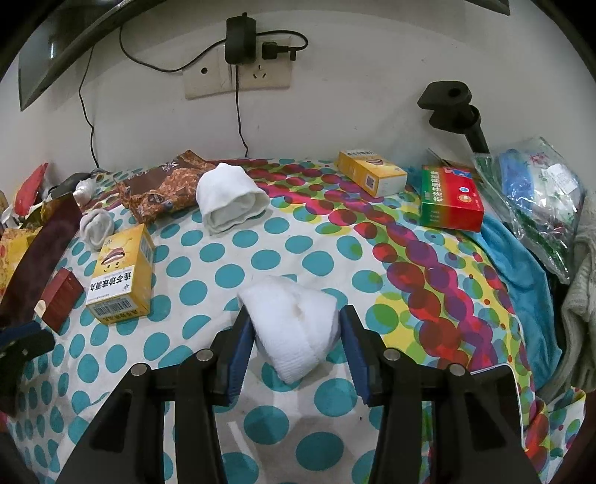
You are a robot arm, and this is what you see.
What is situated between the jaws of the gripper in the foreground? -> A bundled white fabric item
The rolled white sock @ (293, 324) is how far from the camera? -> Roughly 10.0 cm.
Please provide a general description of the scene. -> A table covered with a brightly patterned cloth holds several small boxes, bundled fabric items and plastic packaging. Behind it is a plain wall with electrical sockets, a plugged-in adapter and trailing cables. Dark robotic gripper parts are visible in the foreground.
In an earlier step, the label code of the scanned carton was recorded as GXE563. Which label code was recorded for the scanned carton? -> GXE563
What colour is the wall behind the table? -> The wall is white.
